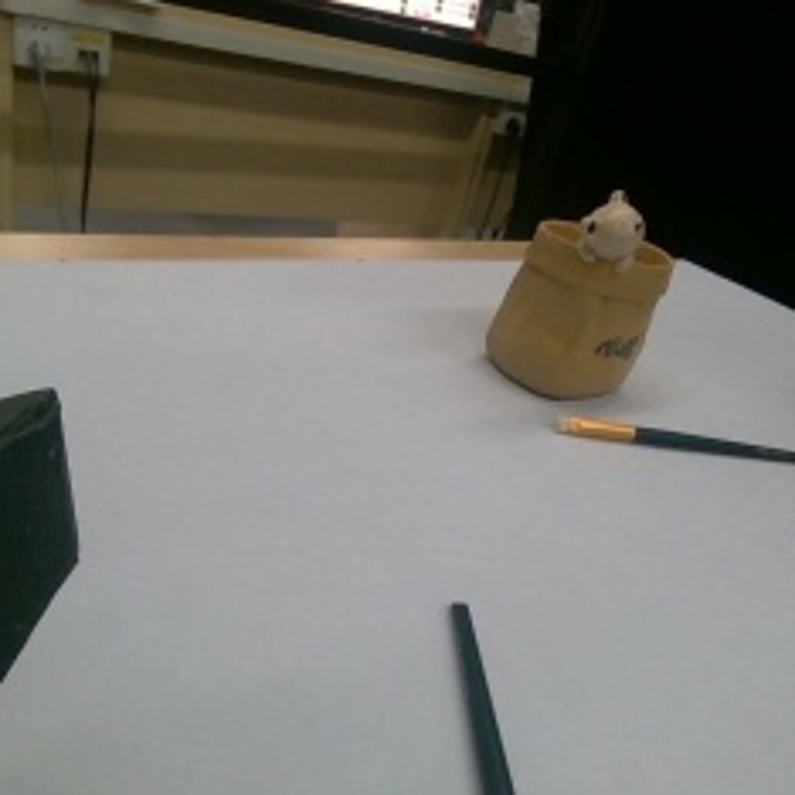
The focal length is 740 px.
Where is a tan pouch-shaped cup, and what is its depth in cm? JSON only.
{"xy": [579, 307], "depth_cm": 36.6}
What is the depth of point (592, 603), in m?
0.25
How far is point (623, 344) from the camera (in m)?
0.38
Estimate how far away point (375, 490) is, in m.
0.28
